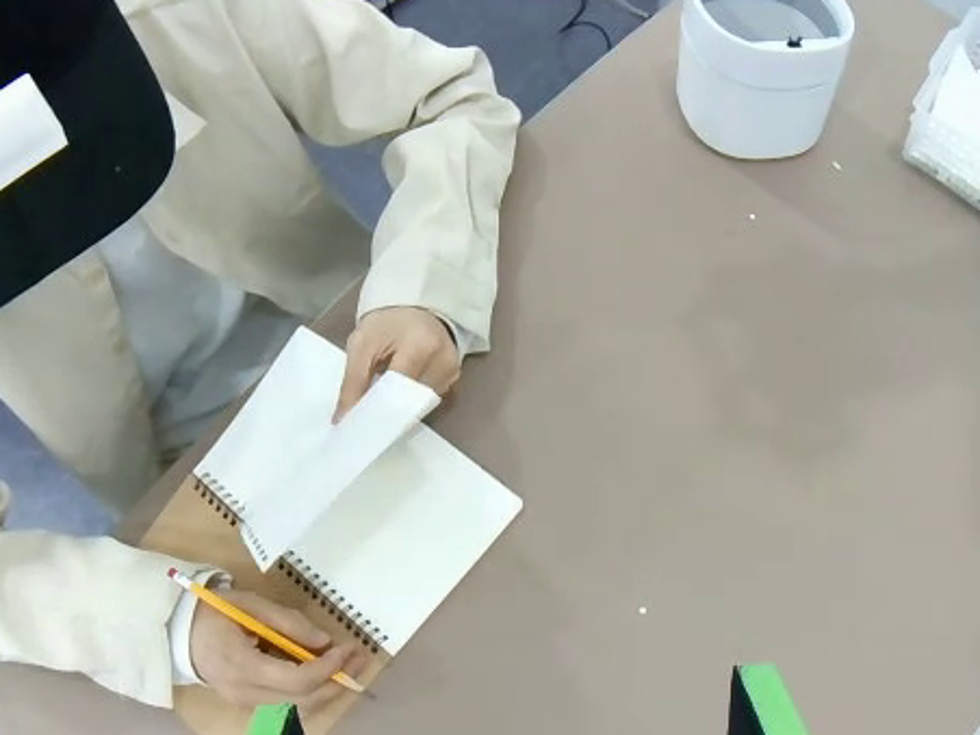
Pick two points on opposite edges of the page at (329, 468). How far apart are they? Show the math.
Actual span ≈ 15.1 cm
Opposite edges: (252, 541), (420, 384)
Apparent span = sqrt((420 - 252)^2 + (541 - 384)^2) = 230 px
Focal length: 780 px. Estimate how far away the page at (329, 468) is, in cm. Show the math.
Distance = focal length * actual span / apparent span = 780 * 15.1 / 230 = 51.2 cm
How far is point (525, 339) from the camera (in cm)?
58.8
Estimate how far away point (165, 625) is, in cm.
50.5
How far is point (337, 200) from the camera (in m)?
0.696
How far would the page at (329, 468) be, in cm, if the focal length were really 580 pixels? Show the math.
Distance = focal length * actual span / apparent span = 580 * 15.1 / 230 = 38.1 cm
